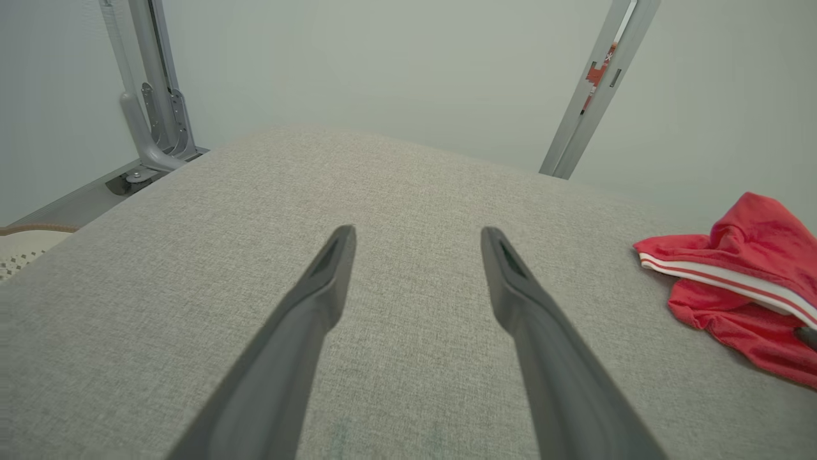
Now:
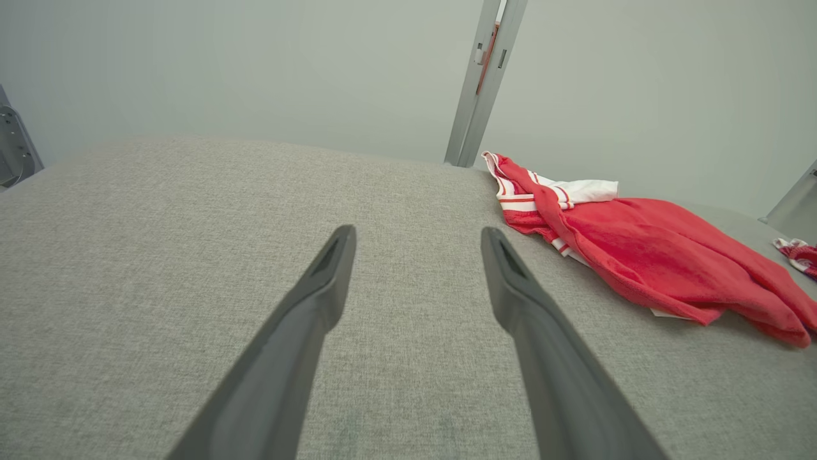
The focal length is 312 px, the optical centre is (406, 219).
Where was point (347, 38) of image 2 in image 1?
[463, 51]
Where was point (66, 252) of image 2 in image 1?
[268, 206]
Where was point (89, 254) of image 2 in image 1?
[284, 210]
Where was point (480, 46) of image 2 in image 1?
[594, 64]
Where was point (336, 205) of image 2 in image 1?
[464, 199]
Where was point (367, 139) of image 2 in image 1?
[465, 145]
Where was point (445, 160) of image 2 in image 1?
[540, 170]
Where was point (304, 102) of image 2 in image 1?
[414, 107]
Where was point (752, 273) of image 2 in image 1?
out of view
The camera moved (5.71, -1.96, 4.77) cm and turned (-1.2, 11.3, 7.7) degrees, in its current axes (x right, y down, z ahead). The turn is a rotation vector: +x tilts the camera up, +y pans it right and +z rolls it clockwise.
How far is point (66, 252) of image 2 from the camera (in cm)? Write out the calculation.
Match in image 1: (268, 206)
Lens distortion: too large to triangulate
Depth by eye: about 20.6 cm
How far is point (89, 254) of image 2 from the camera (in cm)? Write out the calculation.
Match in image 1: (284, 210)
Lens distortion: too large to triangulate
Depth by eye: about 20.8 cm
